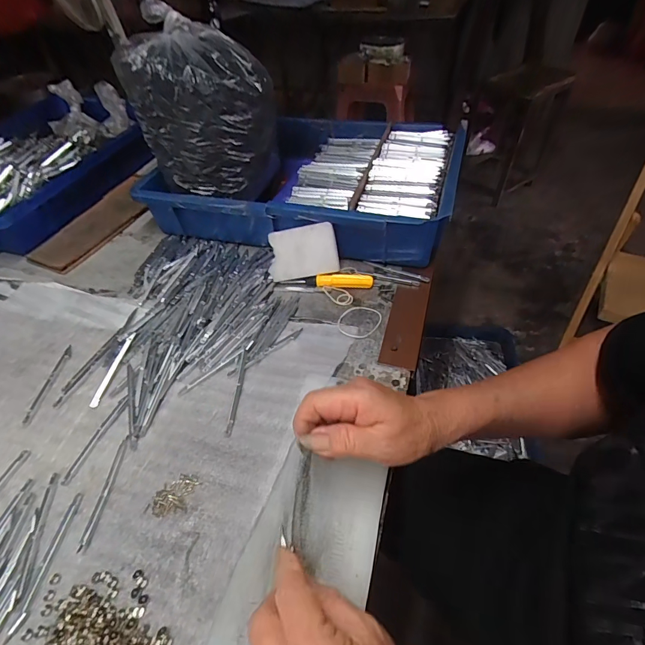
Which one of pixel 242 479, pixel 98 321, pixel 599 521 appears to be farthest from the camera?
pixel 98 321

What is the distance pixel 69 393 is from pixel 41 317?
14.1 centimetres

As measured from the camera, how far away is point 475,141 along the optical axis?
1.710 metres

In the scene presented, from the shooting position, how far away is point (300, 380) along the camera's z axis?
1.241ft

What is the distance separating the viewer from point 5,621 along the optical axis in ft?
0.856

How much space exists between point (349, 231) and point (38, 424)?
38.3 cm

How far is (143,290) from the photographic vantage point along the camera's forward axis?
19.22 inches

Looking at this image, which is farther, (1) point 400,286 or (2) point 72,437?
(1) point 400,286

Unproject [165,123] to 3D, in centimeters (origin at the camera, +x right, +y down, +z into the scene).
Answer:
(-19.0, -24.0, 46.2)

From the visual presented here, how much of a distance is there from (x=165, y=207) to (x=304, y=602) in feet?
1.553

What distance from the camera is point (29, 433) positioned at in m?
0.360

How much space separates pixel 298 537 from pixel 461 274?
119.0cm

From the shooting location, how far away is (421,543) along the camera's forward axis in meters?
0.399

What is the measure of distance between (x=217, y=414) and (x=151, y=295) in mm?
205

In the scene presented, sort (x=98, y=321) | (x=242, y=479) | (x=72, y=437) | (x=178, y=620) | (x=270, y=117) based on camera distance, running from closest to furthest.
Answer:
1. (x=178, y=620)
2. (x=242, y=479)
3. (x=72, y=437)
4. (x=98, y=321)
5. (x=270, y=117)

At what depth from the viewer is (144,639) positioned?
0.251 meters

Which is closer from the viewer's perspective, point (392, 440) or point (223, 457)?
point (392, 440)

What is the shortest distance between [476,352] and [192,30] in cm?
96.4

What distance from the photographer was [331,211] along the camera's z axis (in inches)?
17.68

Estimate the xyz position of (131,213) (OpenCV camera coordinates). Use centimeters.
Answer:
(-29.6, -16.9, 59.4)

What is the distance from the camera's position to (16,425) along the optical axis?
36.6 centimetres

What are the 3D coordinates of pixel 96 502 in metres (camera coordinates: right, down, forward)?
(-0.185, 0.147, 0.314)

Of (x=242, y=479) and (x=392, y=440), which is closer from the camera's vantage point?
(x=392, y=440)
